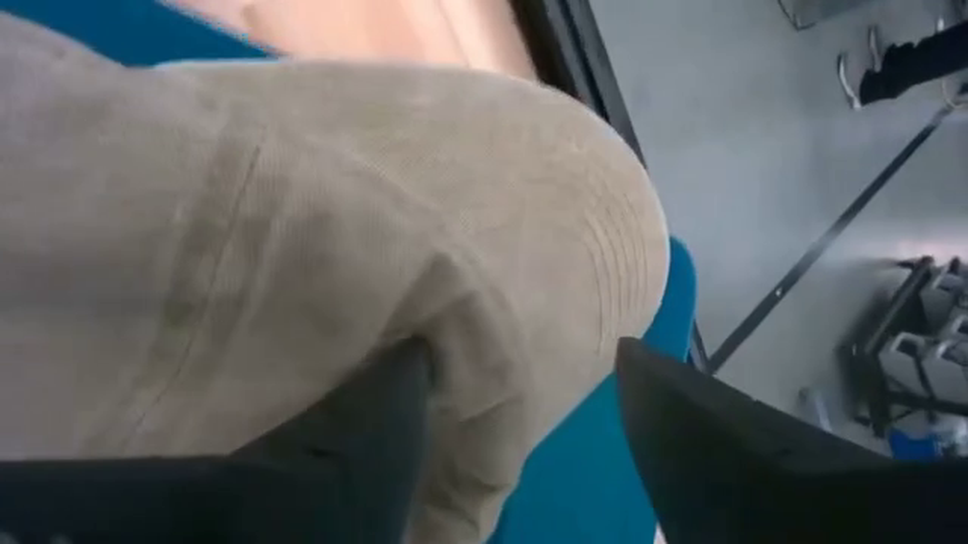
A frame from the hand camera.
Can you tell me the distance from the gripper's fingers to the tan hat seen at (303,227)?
5.5 centimetres
